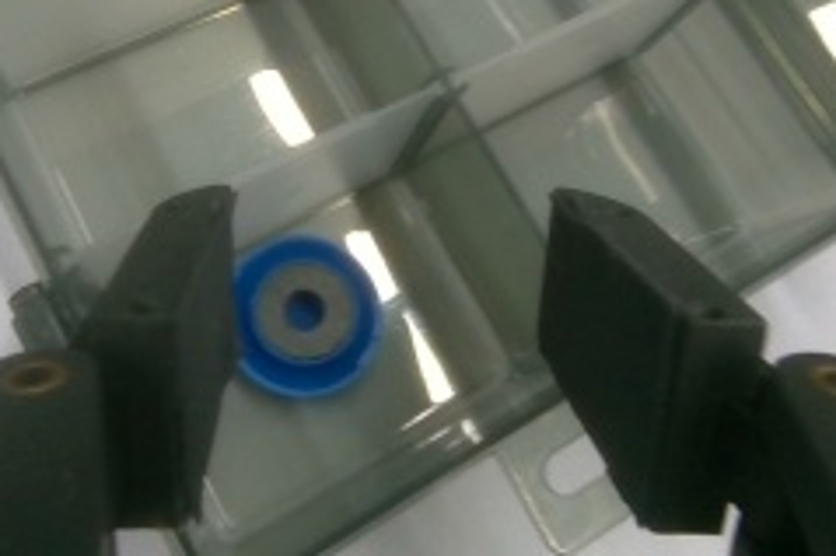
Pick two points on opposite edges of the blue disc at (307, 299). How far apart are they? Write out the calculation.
Actual span ≈ 2.9 cm
Endpoints: (307, 236), (307, 396)
Span in pixels = 396 - 236 = 160 px
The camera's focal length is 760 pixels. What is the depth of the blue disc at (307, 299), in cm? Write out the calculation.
Depth = focal length × actual span / span in pixels = 760 × 2.9 / 160 = 13.8 cm
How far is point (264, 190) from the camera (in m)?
0.118
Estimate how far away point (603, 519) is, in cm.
10.7
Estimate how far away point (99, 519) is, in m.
0.050
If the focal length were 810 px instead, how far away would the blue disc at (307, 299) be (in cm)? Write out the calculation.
Depth = focal length × actual span / span in pixels = 810 × 2.9 / 160 = 14.7 cm
